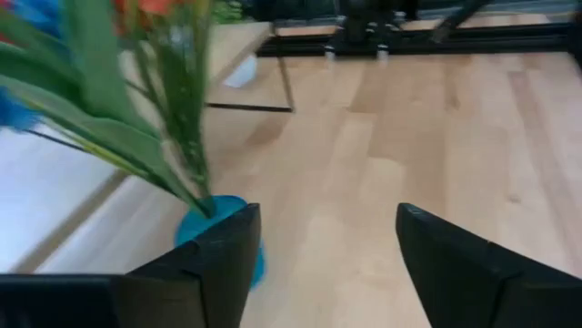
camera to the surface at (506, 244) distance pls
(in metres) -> 0.279 metres
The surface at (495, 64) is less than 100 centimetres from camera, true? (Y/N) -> Y
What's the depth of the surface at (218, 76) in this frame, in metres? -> 0.311 metres
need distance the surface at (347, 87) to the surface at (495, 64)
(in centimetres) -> 25.8 centimetres
